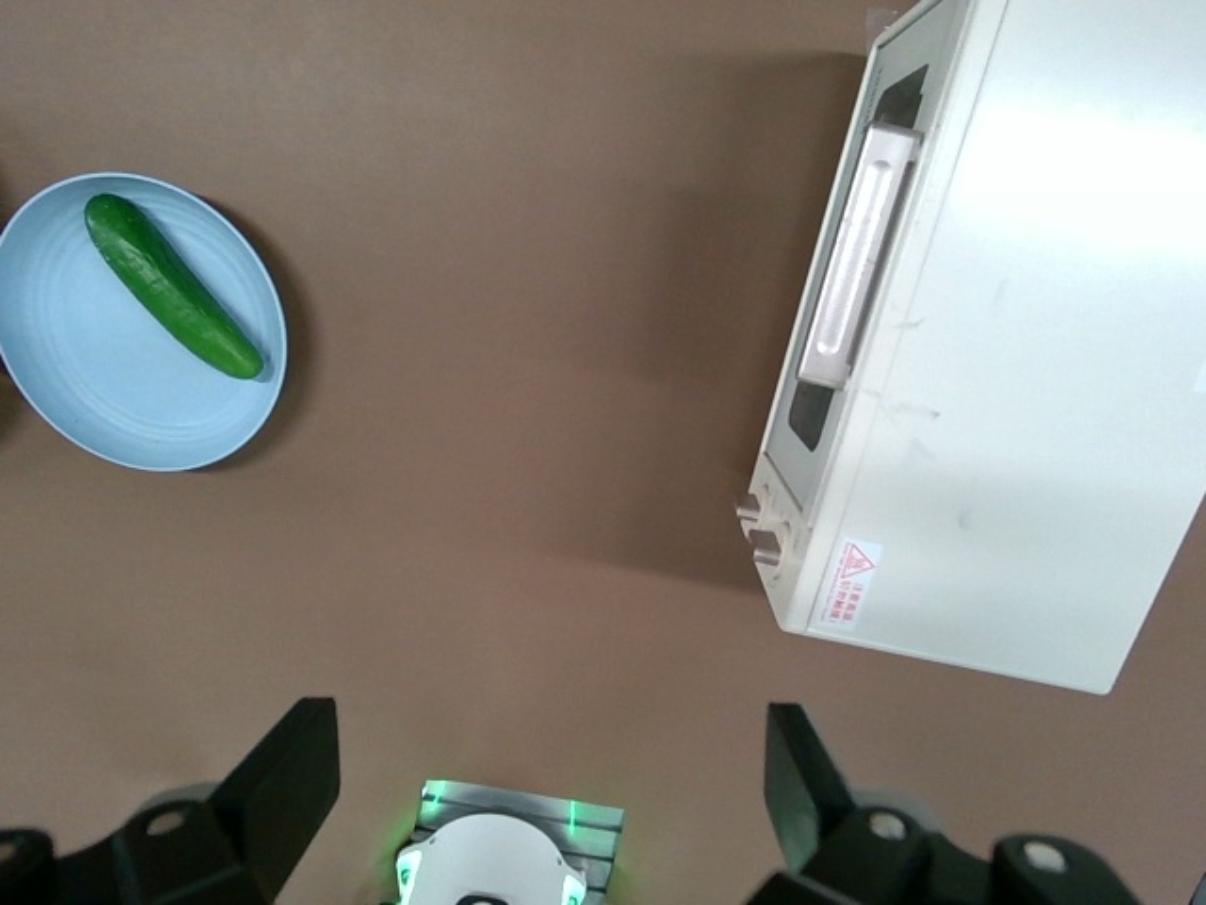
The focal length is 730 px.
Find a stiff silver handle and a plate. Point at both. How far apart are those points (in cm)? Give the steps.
Stiff silver handle: pixel (890, 146), depth ≈ 36.1 cm
Plate: pixel (95, 362), depth ≈ 57.8 cm
Difference across the image ≈ 56.0 cm
Depth difference = 57.8 − 36.1 = 21.7 cm
Total distance = √(difference across the image² + depth difference²) = √(56.0² + 21.7²) = 60.1 cm
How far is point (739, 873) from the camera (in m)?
0.735
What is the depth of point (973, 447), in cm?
38.6
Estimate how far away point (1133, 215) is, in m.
0.351
